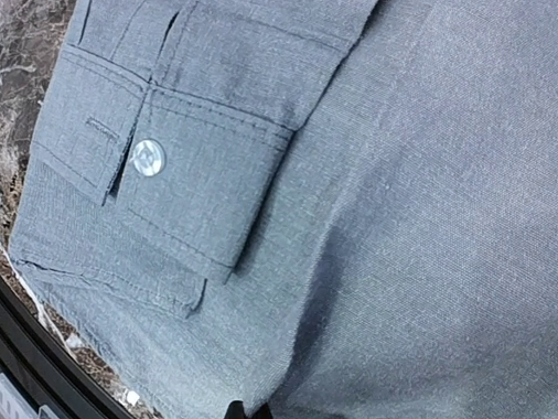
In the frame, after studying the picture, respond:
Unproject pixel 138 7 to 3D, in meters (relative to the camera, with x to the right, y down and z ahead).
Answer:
(-0.053, -0.080, 0.126)

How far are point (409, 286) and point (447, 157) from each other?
1.48 inches

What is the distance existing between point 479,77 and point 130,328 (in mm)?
153

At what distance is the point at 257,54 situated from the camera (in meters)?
0.11

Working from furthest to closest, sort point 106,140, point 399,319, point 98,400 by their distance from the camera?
point 98,400 > point 106,140 > point 399,319

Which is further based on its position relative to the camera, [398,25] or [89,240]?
[89,240]

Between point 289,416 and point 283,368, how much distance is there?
0.058 feet

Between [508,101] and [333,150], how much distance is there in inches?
2.09

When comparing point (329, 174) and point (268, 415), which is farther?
point (329, 174)

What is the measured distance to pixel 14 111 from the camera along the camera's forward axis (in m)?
0.17

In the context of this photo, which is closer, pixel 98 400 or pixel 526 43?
pixel 526 43

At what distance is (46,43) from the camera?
15.5cm

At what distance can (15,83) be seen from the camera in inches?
6.55

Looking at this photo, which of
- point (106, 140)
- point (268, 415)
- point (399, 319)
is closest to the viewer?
point (268, 415)

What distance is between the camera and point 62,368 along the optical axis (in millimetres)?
172

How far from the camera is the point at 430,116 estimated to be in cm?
9.7

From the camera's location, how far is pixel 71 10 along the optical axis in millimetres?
147

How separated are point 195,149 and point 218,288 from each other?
0.153 ft

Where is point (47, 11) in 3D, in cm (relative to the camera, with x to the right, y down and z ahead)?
(-11.8, -10.6, 15.4)

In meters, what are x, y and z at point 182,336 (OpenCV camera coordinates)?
(-0.036, 0.048, 0.132)

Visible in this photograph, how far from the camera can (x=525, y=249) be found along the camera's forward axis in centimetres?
9.0

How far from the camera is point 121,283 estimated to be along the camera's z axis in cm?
13.9

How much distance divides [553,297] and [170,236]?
0.399 feet
